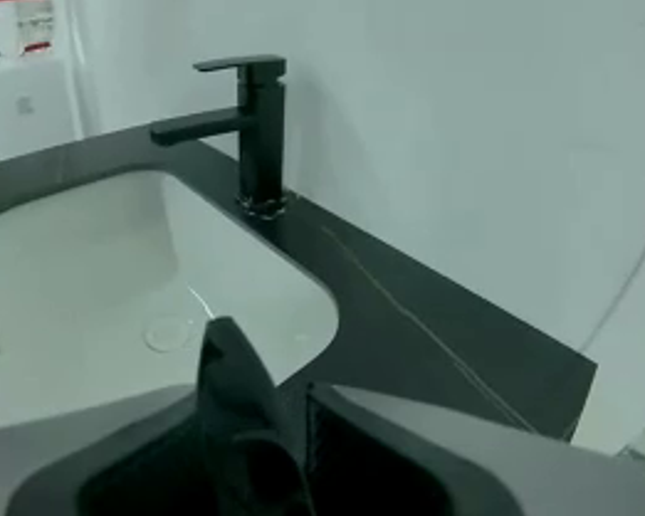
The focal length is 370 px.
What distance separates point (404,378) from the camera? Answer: About 29.2 centimeters
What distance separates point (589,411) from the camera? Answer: About 32.6 centimeters
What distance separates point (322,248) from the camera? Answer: About 41.2 centimeters
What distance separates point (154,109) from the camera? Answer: About 72.8 centimeters
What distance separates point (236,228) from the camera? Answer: About 43.1 centimeters
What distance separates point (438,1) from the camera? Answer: About 26.5 centimeters
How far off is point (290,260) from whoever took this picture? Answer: About 38.7 centimeters
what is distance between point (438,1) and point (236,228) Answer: About 31.8 centimeters
